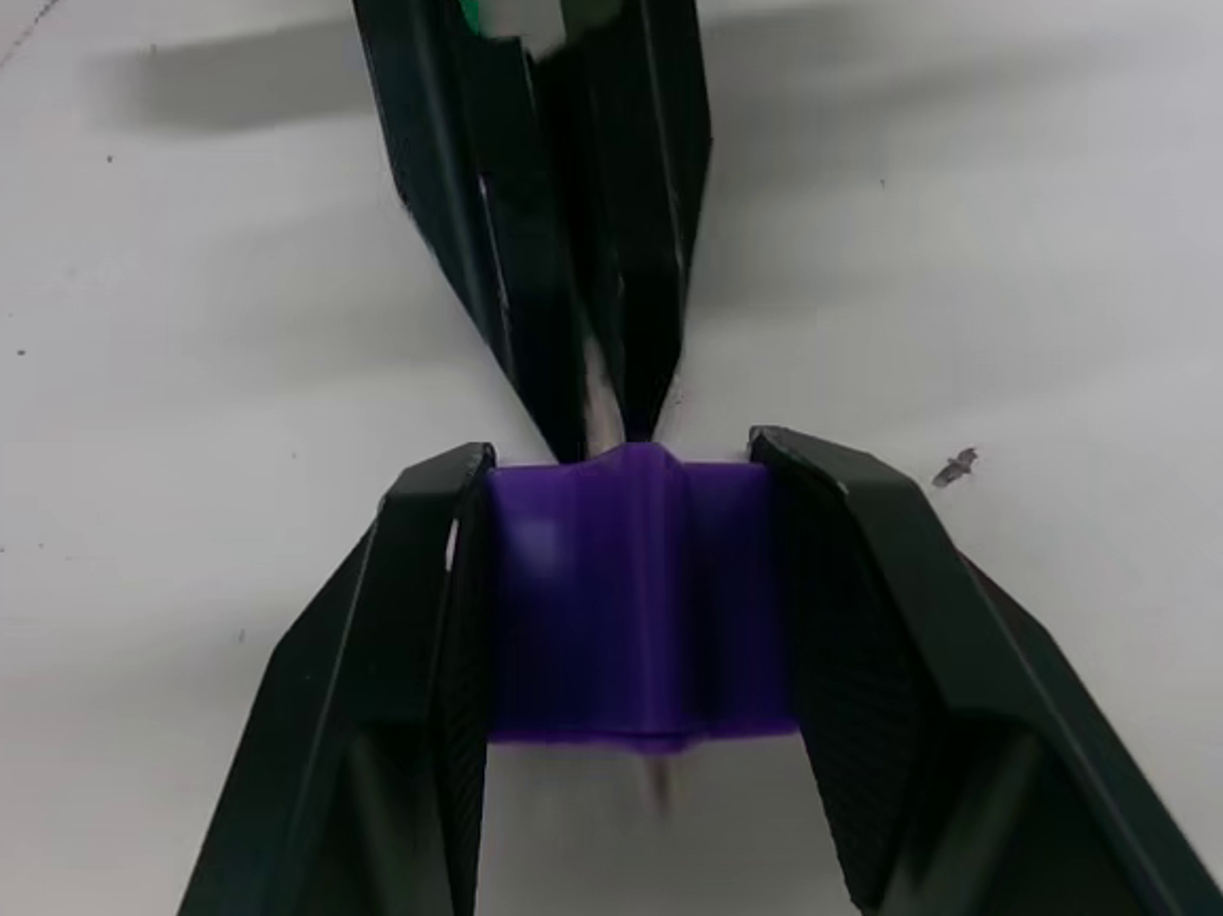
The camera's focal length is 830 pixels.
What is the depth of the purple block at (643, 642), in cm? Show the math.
Actual span ≈ 2.9 cm
Edges: (643, 443), (643, 752)
Span in pixels = 752 - 443 = 309 px
Distance = focal length × actual span / span in pixels = 830 × 2.9 / 309 = 7.8 cm
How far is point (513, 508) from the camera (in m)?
0.085
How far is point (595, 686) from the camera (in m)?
0.079
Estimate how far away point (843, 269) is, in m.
0.110
